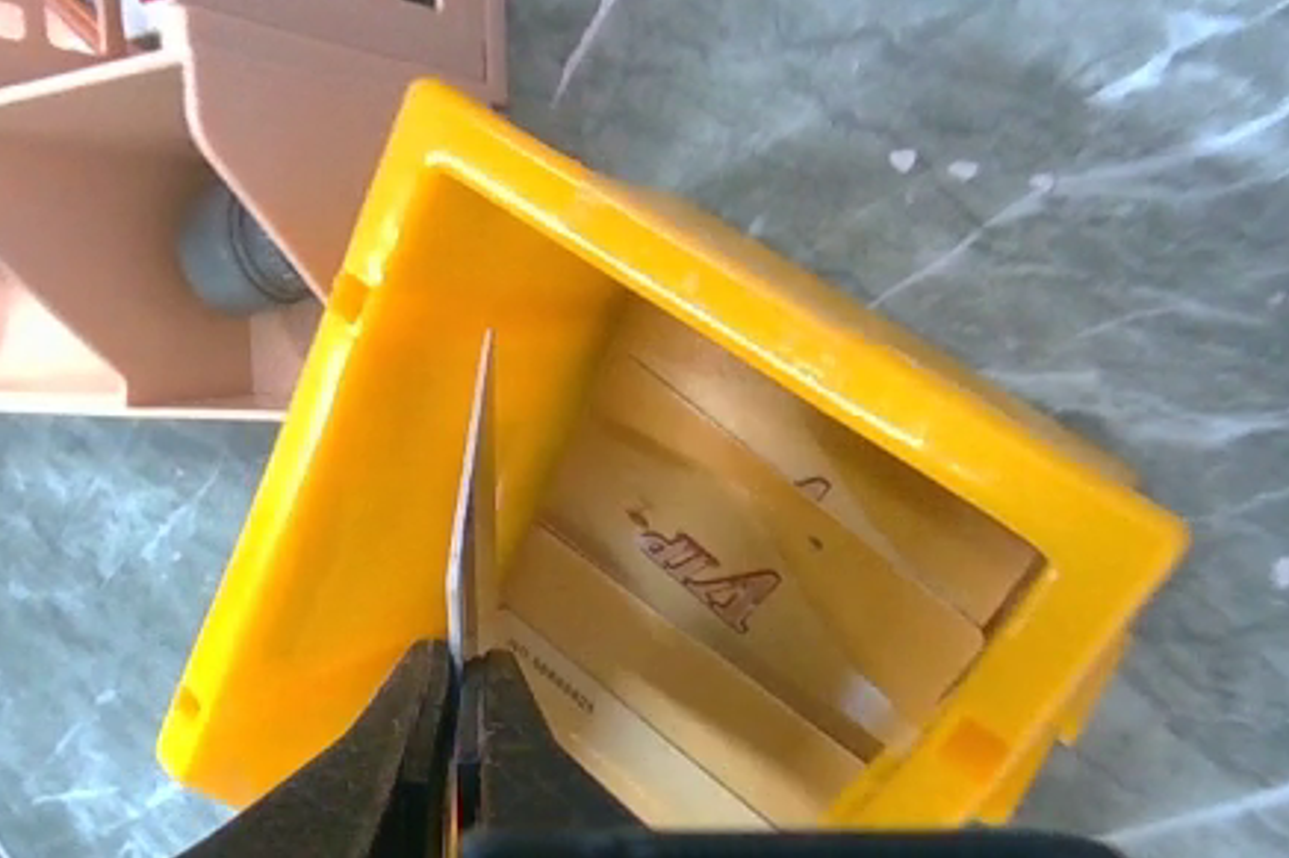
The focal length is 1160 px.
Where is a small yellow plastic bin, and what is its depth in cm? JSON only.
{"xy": [818, 585], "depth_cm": 21.2}
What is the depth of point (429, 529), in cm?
23.2
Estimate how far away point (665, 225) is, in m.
0.15
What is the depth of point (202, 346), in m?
0.28
